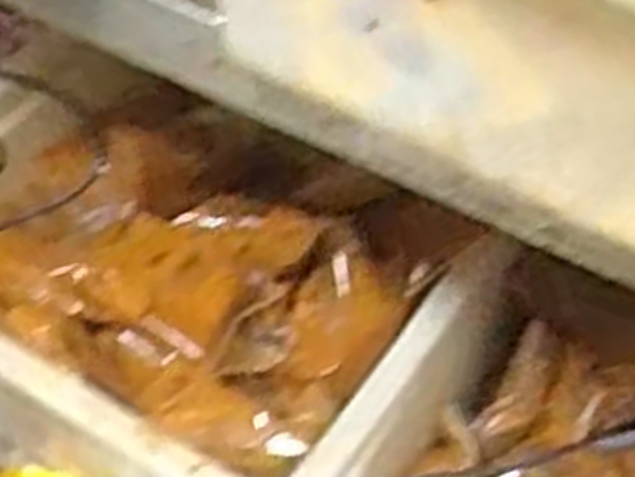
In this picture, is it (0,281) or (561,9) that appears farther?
(0,281)

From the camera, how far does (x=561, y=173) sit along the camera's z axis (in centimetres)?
44.4

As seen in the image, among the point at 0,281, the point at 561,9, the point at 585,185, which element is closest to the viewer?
the point at 561,9

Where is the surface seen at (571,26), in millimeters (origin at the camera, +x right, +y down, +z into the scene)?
(74, -62, 393)

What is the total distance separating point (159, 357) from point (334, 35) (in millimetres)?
256

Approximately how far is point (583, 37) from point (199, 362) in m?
0.30

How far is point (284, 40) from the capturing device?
465 millimetres

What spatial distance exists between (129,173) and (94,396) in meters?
0.16

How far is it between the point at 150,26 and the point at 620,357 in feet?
1.00

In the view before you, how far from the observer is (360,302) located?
26.87 inches

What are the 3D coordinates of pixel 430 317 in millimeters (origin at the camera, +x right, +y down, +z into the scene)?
(56, 40, 669)

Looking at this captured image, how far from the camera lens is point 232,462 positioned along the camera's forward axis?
589 mm

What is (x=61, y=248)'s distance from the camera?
666mm

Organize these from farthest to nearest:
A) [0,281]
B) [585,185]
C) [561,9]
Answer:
[0,281] → [585,185] → [561,9]

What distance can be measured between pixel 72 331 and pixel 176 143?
0.444 ft

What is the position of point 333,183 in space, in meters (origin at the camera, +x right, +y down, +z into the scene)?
(0.008, -0.030, 0.718)

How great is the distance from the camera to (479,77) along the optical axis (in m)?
0.43

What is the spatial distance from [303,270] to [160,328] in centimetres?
9.0

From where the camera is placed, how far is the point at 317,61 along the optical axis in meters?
0.47

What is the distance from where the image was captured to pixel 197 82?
0.53 metres

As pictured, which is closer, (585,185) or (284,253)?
(585,185)

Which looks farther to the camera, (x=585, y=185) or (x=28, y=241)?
(x=28, y=241)

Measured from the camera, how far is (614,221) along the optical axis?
0.44 m
